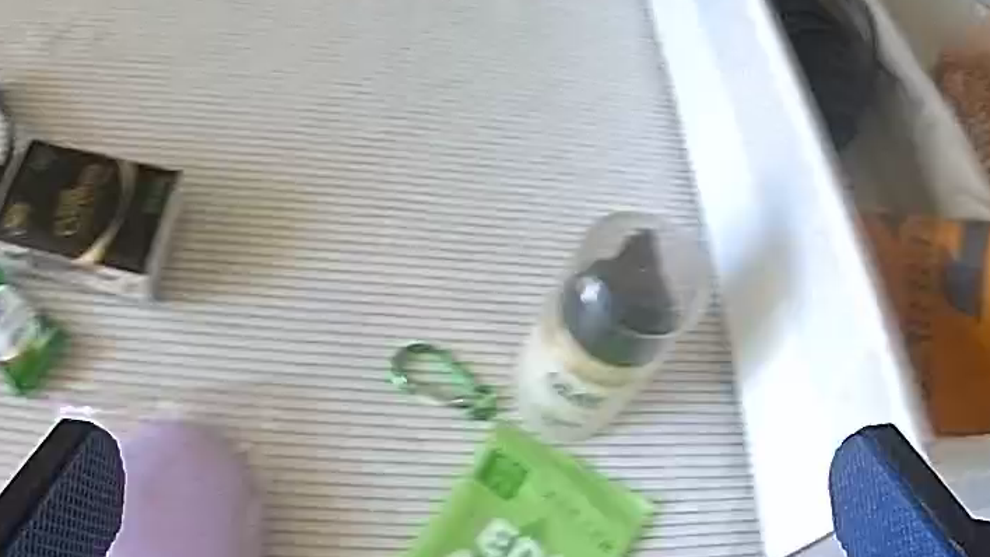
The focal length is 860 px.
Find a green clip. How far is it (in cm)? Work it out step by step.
Location: (442, 377)
Endpoints: (390, 356), (502, 401)
Size in pixels = √((502 - 390)² + (401 - 356)²) = 121 px
Real size ≈ 4.8 cm
Depth = focal length × real size / size in pixels = 860 × 4.8 / 121 = 34.1 cm
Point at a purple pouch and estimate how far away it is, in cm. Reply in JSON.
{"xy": [190, 538], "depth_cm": 26.3}
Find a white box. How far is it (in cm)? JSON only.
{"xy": [792, 209], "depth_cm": 31.9}
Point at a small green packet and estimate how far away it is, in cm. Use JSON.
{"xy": [4, 328], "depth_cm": 30.4}
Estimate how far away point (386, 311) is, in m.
0.353
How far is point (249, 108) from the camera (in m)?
0.405
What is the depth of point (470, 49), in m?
0.459
